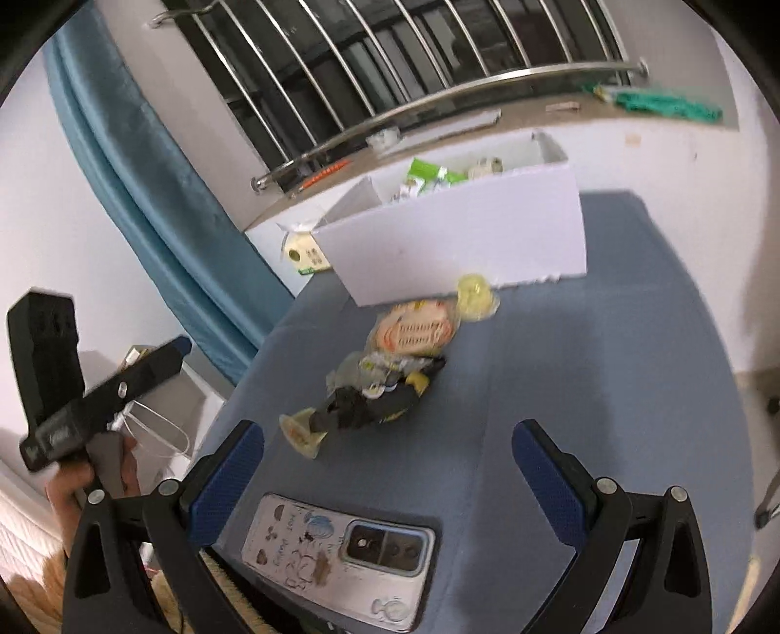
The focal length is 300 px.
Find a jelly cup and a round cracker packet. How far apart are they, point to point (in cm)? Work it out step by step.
Jelly cup: at (475, 292), depth ≈ 28.4 cm
Round cracker packet: at (415, 332), depth ≈ 27.6 cm
Offset in the image plane ≈ 7.3 cm
Depth offset = 28.4 - 27.6 = 0.8 cm
Distance = √(offset in the image plane² + depth offset²) = √(7.3² + 0.8²) = 7.3 cm
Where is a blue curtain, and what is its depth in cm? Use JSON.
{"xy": [161, 205], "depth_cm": 49.7}
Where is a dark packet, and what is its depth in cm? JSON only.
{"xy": [380, 395], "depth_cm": 19.8}
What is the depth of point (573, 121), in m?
0.289
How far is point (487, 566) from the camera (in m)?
0.128
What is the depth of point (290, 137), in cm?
90.7
